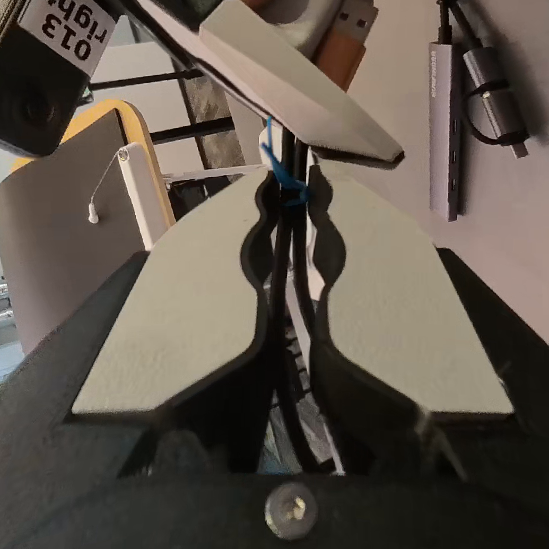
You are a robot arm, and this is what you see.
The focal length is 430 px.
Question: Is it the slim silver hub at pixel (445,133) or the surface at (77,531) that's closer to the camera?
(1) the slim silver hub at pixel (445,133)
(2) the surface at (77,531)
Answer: 2

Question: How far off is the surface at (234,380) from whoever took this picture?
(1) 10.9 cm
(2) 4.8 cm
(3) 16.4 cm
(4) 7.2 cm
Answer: 4

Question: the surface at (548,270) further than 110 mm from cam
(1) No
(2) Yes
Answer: 2

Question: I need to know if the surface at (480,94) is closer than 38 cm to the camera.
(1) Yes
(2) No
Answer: 1

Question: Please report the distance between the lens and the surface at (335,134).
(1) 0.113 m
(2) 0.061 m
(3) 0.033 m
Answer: 1

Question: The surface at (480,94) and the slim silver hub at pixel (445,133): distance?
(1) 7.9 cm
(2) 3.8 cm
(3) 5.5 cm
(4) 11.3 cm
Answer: 2

